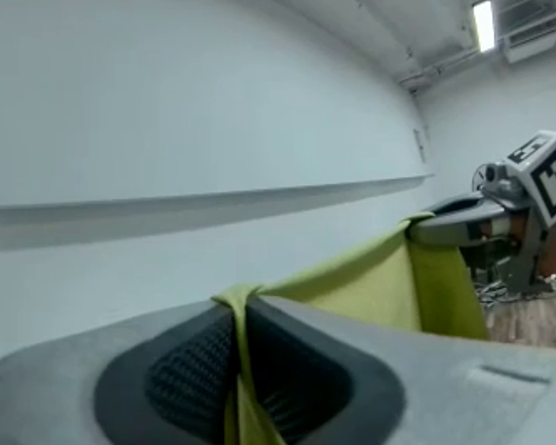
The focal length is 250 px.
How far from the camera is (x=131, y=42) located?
33.09 inches

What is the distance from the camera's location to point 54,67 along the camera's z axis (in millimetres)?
622

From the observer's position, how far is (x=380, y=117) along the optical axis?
2683 millimetres

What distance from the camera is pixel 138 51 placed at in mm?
865

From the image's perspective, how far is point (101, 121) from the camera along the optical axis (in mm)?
766

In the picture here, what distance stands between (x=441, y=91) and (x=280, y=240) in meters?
4.274

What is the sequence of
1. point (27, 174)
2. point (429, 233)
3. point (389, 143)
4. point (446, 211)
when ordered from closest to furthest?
point (429, 233) < point (446, 211) < point (27, 174) < point (389, 143)

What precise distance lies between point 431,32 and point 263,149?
10.585 ft

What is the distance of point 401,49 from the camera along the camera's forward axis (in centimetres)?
261.0

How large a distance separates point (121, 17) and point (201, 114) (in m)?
0.635

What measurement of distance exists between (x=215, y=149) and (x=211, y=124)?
0.431 ft

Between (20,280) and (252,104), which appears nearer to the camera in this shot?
(20,280)

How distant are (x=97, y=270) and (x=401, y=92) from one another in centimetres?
442.4

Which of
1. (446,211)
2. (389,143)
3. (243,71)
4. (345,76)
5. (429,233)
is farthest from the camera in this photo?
(389,143)

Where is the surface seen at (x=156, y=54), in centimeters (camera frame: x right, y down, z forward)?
(-55.8, -78.1, 92.7)

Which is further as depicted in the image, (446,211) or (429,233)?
(446,211)

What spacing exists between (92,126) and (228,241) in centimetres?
84.8

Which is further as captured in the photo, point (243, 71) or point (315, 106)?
point (315, 106)

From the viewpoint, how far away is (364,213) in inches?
92.65

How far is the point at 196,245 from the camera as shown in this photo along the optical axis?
1195 millimetres

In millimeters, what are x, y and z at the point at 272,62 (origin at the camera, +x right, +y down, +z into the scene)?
(-15, -1073, 1494)

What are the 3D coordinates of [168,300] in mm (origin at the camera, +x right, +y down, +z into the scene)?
(-484, 366, 1076)

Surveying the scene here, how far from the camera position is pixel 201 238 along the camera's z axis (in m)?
1.216
